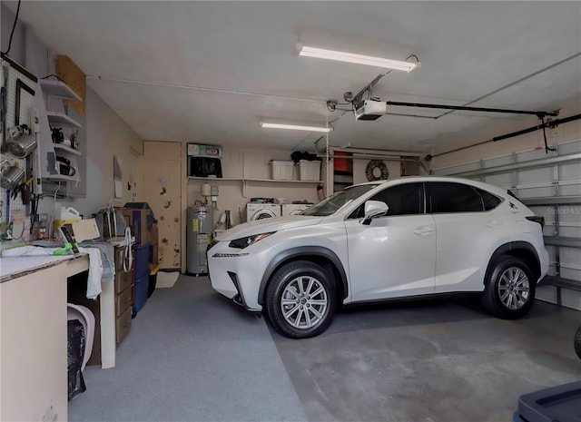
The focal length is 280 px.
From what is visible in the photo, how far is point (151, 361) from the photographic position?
7.39 feet

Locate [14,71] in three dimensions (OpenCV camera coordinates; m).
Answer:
(-2.02, -1.03, 2.06)

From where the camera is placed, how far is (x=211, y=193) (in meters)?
6.16

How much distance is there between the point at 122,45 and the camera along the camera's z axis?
2525 millimetres

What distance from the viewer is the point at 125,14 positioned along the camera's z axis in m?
2.14

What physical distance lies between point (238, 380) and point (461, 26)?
10.7 feet

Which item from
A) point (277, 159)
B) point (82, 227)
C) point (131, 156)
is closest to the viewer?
point (82, 227)

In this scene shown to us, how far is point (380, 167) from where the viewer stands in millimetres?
6891

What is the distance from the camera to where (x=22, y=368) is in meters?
1.11

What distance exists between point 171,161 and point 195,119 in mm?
1796

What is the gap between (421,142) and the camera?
596cm

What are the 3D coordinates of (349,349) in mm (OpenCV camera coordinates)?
(519, 1230, 2480)

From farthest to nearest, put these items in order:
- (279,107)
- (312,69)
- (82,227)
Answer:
1. (279,107)
2. (312,69)
3. (82,227)

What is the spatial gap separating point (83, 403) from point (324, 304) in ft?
6.29

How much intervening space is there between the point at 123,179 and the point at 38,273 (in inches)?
149

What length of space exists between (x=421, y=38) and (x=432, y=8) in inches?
14.4

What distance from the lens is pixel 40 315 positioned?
1.23 metres

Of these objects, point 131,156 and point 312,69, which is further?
point 131,156

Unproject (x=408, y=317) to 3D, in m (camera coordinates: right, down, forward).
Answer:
(1.40, 1.25, 3.31)

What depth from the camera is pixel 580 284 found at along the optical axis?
3.66 m

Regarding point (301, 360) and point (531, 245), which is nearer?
point (301, 360)

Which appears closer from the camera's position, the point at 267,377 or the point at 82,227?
the point at 267,377

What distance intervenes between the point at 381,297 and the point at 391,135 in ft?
12.1
